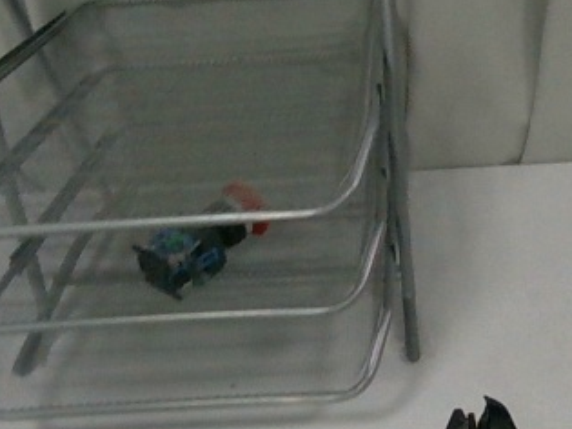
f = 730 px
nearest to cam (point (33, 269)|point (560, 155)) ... Point (33, 269)
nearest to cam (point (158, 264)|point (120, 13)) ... Point (158, 264)
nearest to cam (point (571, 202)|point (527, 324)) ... Point (527, 324)
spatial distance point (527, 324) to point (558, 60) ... 25.6 cm
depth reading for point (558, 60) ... 62.2 cm
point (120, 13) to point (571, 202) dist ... 42.4 cm
